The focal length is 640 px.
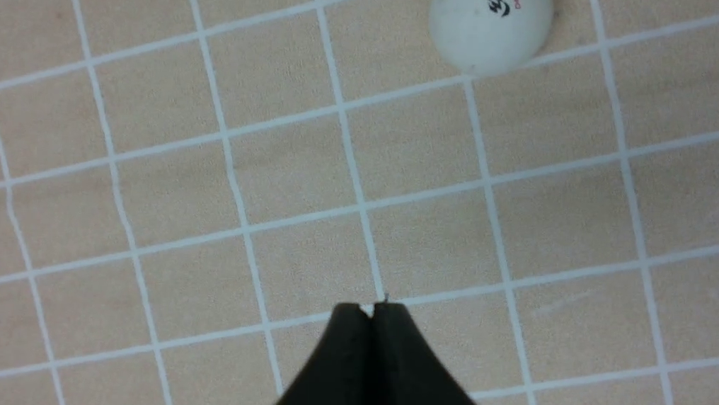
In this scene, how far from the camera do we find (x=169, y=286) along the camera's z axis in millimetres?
258

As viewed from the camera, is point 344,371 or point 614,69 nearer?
point 344,371

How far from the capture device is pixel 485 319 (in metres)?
0.240

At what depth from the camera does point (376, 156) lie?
0.786 feet

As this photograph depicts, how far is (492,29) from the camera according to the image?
0.640 ft

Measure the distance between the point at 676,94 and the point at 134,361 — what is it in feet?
0.754

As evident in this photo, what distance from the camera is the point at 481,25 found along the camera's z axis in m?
0.195

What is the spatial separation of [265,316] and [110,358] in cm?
6.9

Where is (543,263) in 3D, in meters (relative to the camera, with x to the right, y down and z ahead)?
(0.067, 0.022, 0.235)

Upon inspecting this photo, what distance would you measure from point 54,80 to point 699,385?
27.0cm

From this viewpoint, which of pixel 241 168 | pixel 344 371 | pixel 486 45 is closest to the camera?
pixel 344 371

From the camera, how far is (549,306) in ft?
0.776

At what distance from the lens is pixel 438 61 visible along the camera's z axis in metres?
0.233

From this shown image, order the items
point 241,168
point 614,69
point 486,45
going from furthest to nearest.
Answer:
1. point 241,168
2. point 614,69
3. point 486,45

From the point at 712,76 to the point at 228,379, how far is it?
21.1 centimetres

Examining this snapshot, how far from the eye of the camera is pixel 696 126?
223 mm

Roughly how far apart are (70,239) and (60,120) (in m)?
0.049

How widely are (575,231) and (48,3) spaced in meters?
0.221

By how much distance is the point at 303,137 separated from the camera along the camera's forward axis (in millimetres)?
243

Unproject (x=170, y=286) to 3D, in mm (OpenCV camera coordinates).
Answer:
(-76, 34, 257)

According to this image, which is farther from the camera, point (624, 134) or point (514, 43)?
point (624, 134)

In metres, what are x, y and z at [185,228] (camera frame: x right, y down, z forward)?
(-0.069, 0.010, 0.254)

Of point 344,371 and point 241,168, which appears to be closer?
point 344,371
